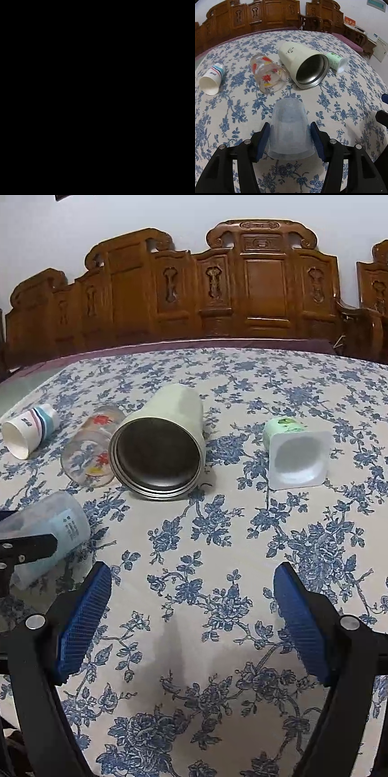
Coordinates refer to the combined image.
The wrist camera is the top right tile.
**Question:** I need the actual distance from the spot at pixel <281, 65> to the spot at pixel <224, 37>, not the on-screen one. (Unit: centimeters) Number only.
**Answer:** 123.4

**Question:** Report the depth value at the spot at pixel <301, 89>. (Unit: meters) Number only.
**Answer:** 0.218

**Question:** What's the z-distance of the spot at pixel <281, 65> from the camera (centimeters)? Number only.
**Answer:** 27.1

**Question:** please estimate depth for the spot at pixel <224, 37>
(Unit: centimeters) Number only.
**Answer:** 78.1

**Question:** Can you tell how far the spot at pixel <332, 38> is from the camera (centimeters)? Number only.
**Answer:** 51.8

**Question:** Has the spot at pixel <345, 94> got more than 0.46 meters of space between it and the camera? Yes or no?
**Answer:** no

